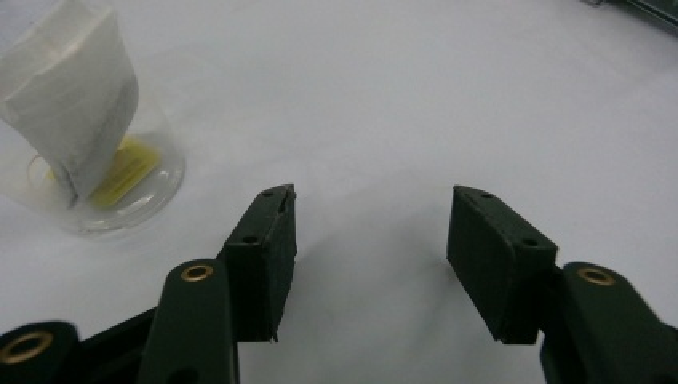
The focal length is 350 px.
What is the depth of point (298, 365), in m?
0.099
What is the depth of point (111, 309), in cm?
10.8
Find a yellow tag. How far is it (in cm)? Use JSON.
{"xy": [138, 157], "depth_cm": 13.9}
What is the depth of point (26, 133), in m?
0.076
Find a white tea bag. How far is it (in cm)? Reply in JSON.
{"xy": [69, 88], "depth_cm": 8.1}
